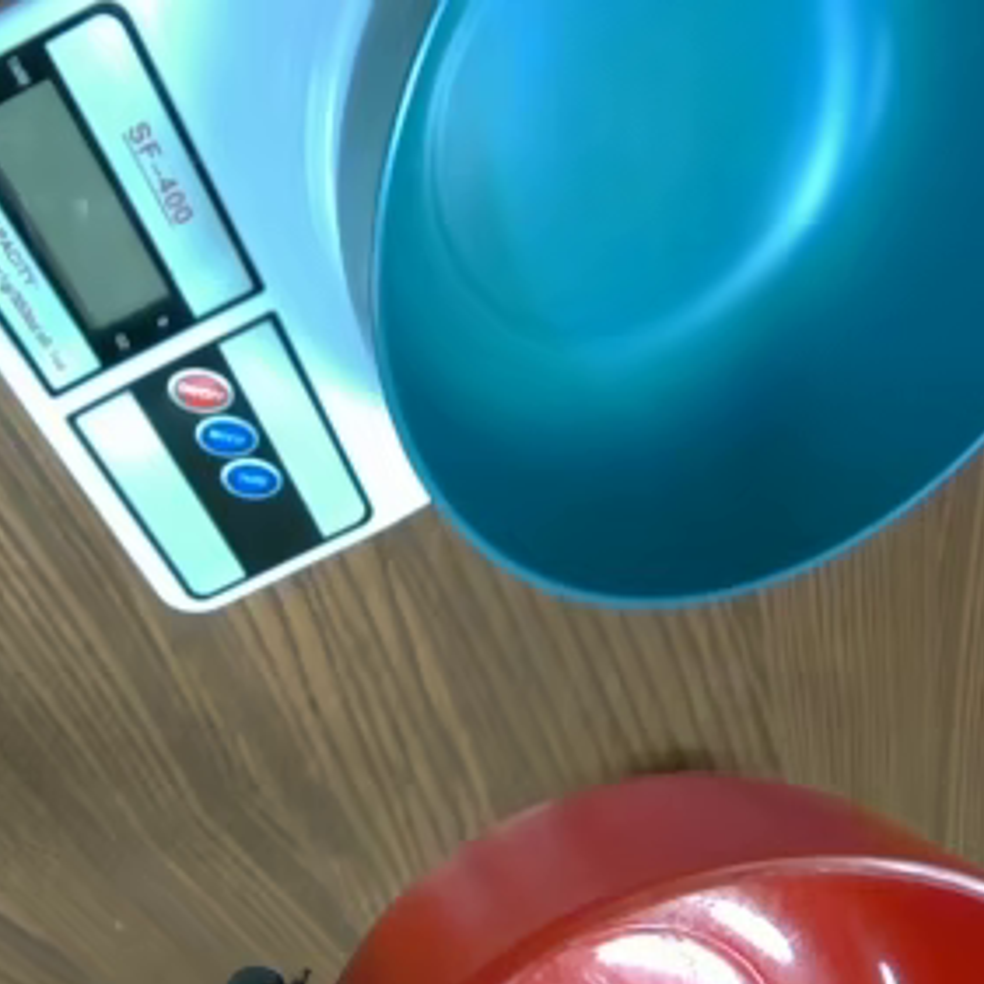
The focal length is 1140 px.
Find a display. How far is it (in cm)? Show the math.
Pixel: (33, 145)
Endpoints: (7, 103), (129, 312)
Size in the image = √((129 - 7)² + (312 - 103)²) = 242 px
Real size ≈ 4.8 cm
Depth = focal length × real size / size in the image = 1140 × 4.8 / 242 = 22.6 cm
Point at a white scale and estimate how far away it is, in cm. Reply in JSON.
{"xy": [117, 155], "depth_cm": 23.4}
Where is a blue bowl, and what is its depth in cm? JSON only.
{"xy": [765, 215], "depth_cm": 27.1}
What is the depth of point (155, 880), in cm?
39.3
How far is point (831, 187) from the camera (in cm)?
26.7
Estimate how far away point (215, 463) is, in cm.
28.7
